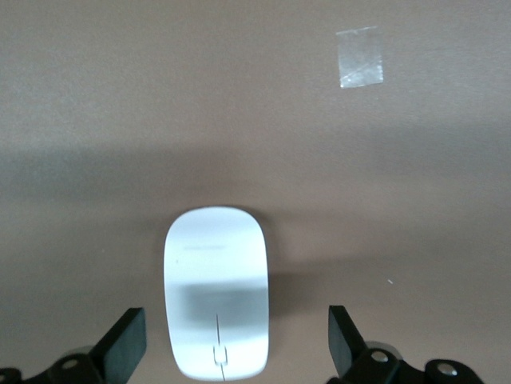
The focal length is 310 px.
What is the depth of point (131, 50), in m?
0.163
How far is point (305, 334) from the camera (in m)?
0.207
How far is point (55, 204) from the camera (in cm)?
18.0
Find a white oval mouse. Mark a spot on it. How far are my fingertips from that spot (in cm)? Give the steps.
Where the fingertips would meet: at (238, 312), depth ≈ 16.4 cm
White oval mouse: at (215, 266), depth ≈ 18.0 cm
Ahead = object depth − fingertip depth = 18.0 − 16.4 = 1.6 cm
Right of the fingertips ≈ -1.4 cm
Down from the fingertips ≈ -2.1 cm
Total distance = √(ahead² + right² + down²) = √(1.6² + (-1.4)² + (-2.1)²) = 3.0 cm
